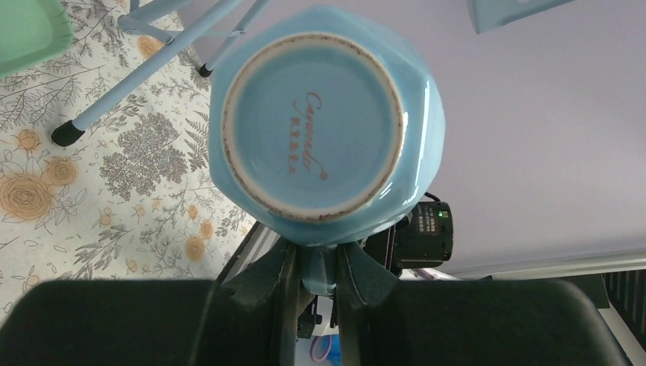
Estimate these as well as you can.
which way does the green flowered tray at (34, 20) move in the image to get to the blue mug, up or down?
Down.
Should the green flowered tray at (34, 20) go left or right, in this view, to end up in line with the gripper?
Right.
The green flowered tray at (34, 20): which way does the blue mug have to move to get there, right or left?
Left.
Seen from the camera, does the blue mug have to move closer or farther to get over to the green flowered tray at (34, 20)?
Farther.
